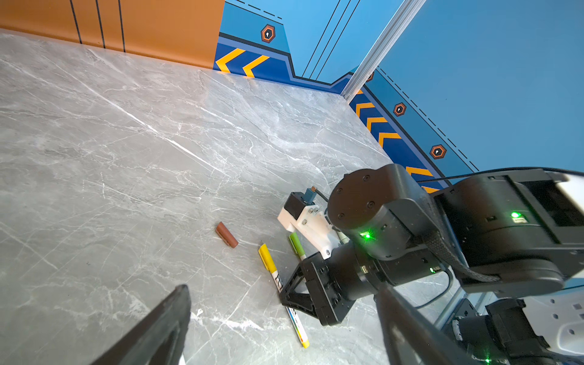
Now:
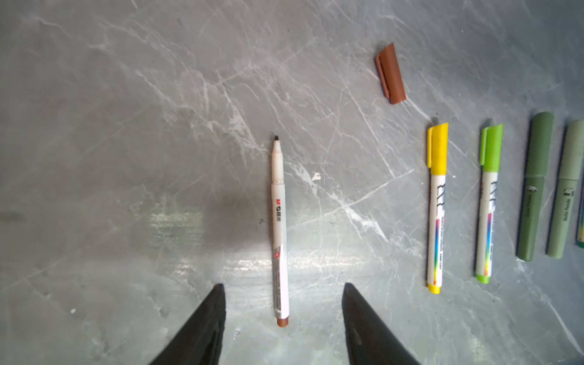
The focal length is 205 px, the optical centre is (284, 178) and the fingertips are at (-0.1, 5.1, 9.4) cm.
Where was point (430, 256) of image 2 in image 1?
[293, 323]
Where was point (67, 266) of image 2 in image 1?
out of view
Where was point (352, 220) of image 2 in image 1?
[233, 328]
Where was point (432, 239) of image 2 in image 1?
[288, 311]
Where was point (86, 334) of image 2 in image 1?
out of view
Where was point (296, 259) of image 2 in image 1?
out of view
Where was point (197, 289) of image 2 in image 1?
out of view
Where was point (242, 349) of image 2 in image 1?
out of view
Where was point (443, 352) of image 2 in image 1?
out of view
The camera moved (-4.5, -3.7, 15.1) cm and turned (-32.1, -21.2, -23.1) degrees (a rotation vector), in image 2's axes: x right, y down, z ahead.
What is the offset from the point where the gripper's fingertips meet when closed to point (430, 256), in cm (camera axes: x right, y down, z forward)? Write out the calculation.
Same point in image 1: (293, 323)
Lens distortion: small
With the camera's turn undone = (293, 323) rotated by (32.1, 21.2, 23.1) degrees = (334, 201)
Parallax in x = 334 - 430 = -96 px
Pixels from centre = 334 - 284 = 50 px
Depth = (focal length * move right - pixels from centre * move ahead) / parallax = (205 * (-4.5) - 50 * 15.1) / (-96) = (-922.5 - 755) / (-96) = -1677.5 / (-96) = 17.5 cm
Right of the camera: about 12.5 cm
Down from the camera: about 6.2 cm
From the fingertips = (right, down, depth) - fingertips = (12.5, 6.2, 17.5) - (-0.1, 5.1, 9.4) = (12.6, 1.1, 8.1) cm
Between the fingers? no
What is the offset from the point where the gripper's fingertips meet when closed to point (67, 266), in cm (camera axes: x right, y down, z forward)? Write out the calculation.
Same point in image 1: out of view, so can't triangulate
Estimated depth: about 12.8 cm
Right of the camera: about -13.6 cm
Down from the camera: about 5.2 cm
From the fingertips = (right, down, depth) - fingertips = (-13.6, 5.2, 12.8) - (-0.1, 5.1, 9.4) = (-13.5, 0.1, 3.4) cm
Between the fingers? no
